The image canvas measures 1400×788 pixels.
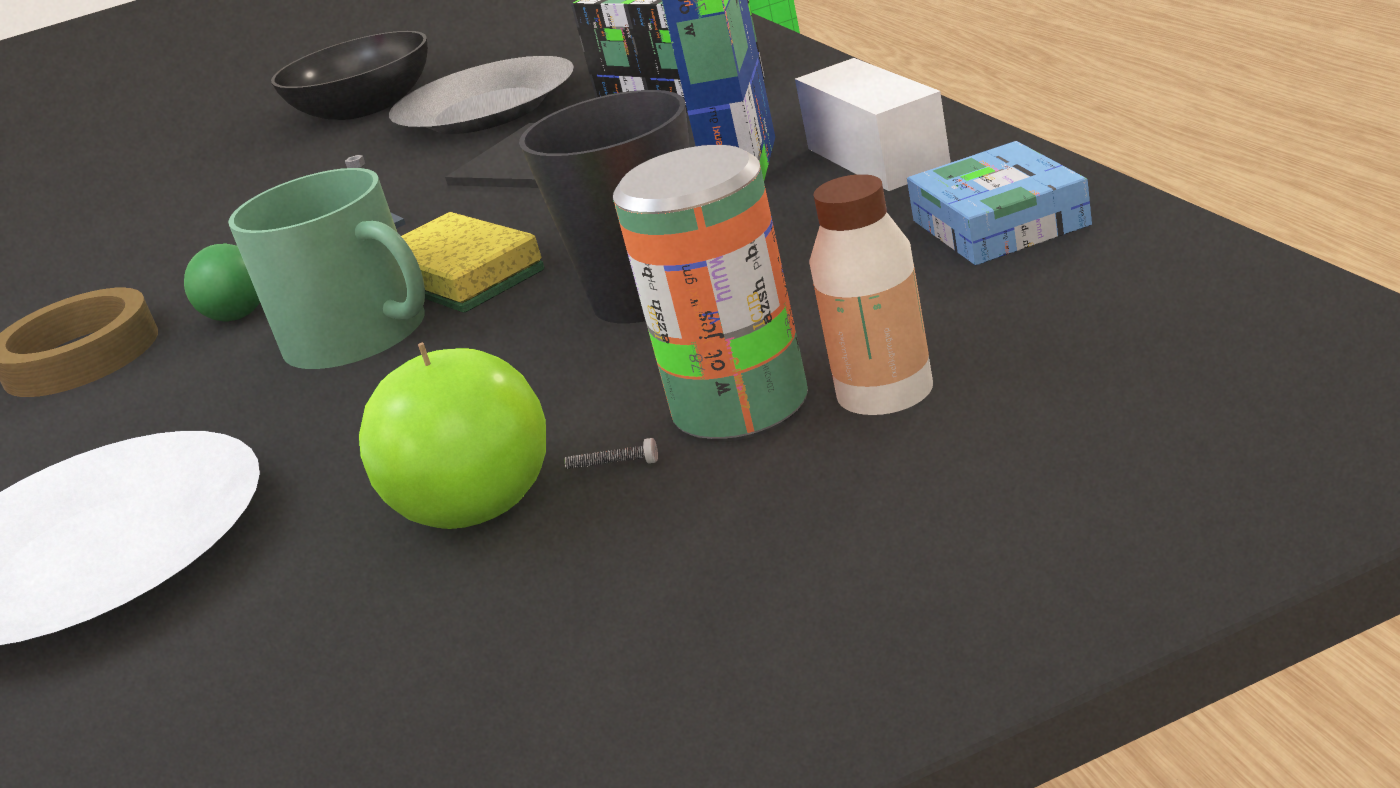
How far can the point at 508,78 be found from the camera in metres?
1.263

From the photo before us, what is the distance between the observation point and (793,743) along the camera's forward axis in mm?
494

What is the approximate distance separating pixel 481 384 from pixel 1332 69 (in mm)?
2540

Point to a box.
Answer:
(999, 202)

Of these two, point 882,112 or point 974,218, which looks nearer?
point 974,218

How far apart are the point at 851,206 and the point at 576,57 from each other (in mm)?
740

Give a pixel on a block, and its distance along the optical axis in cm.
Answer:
(873, 121), 87.1 cm

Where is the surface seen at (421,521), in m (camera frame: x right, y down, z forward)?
(-0.121, 0.056, 0.640)

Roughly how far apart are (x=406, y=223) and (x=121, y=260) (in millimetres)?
238

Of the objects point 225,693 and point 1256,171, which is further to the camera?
point 1256,171

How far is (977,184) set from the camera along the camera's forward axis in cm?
79.6

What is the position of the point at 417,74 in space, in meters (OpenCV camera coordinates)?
(-0.248, -0.281, 1.289)

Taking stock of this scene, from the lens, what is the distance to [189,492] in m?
0.736

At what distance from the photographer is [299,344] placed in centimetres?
84.1

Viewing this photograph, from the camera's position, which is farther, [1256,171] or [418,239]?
[1256,171]

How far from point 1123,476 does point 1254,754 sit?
900 millimetres

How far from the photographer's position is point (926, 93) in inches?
34.51

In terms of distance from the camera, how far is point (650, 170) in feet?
2.136

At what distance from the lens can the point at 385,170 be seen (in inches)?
45.09
